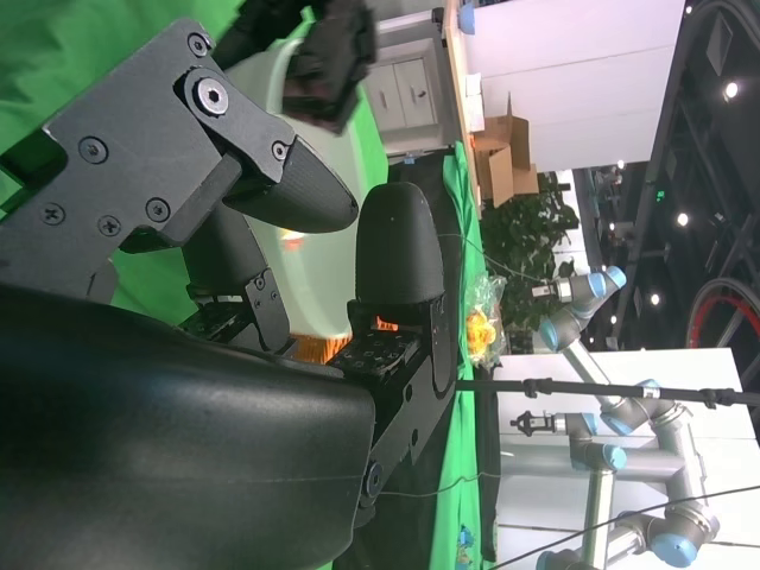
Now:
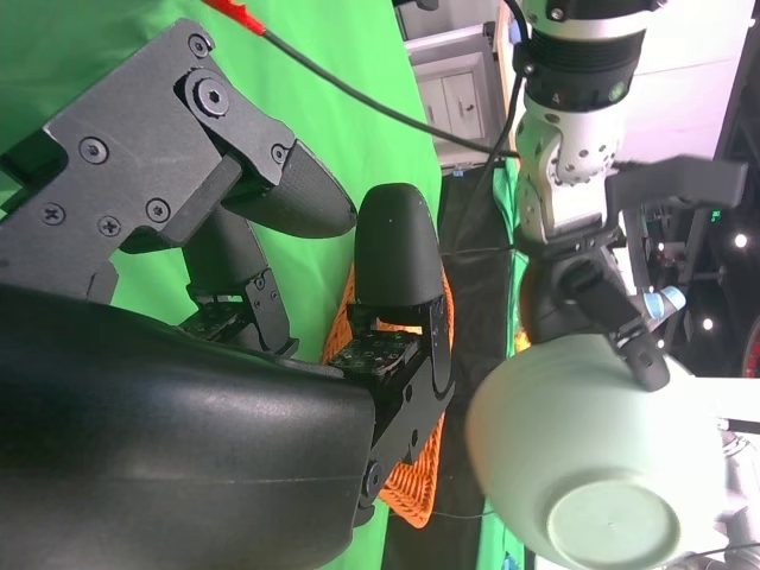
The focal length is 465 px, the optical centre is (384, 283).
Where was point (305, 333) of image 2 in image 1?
hidden
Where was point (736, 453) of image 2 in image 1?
[675, 418]
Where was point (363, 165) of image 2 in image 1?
hidden
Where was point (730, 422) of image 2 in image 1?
[663, 391]
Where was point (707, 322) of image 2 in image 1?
[654, 297]
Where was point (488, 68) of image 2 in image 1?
[438, 54]
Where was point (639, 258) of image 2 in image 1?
[592, 238]
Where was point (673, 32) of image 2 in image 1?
[614, 20]
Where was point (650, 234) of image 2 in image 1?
[601, 215]
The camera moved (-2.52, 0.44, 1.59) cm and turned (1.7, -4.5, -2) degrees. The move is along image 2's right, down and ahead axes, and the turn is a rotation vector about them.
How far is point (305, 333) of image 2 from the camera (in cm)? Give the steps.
Same point in image 1: hidden, so can't triangulate
Depth by eye ≈ 42.2 cm
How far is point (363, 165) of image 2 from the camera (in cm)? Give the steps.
Same point in image 1: hidden, so can't triangulate
Depth by eye ≈ 58.0 cm
